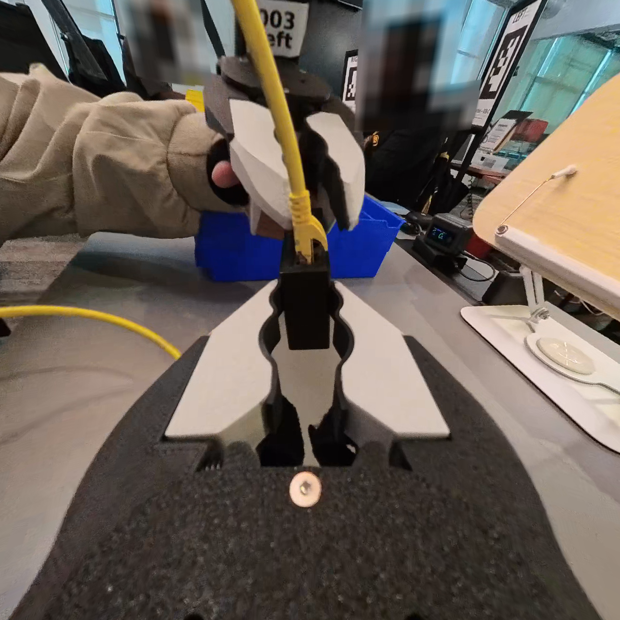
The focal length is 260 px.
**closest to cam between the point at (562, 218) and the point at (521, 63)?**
The point at (562, 218), by the look of it.

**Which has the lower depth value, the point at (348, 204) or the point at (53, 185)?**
It's the point at (348, 204).

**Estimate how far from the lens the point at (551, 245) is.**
Around 27.6 cm.

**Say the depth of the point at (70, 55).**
128.7 cm from the camera.

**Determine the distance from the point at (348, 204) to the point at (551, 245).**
I'd say 28.0 cm.

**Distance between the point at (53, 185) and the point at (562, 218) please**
Somewhere around 52.3 cm.

